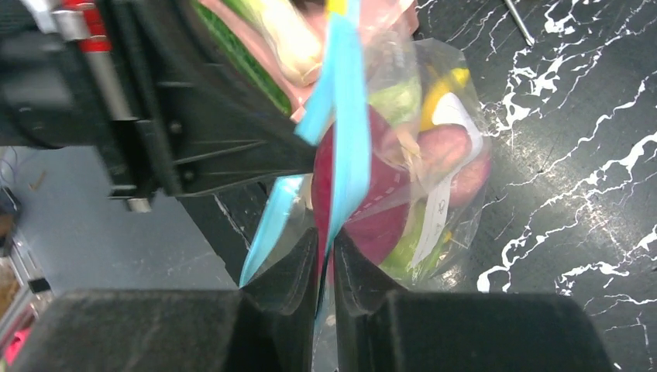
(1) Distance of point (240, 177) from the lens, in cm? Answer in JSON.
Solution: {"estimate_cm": 19}
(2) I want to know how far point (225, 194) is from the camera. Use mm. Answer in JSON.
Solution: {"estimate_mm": 470}
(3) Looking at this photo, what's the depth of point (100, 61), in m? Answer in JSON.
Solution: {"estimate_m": 0.12}
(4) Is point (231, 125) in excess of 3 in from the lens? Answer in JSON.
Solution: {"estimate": true}
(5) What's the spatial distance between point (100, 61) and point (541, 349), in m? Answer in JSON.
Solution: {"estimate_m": 0.15}
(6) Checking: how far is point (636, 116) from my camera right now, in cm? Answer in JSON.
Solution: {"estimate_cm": 29}
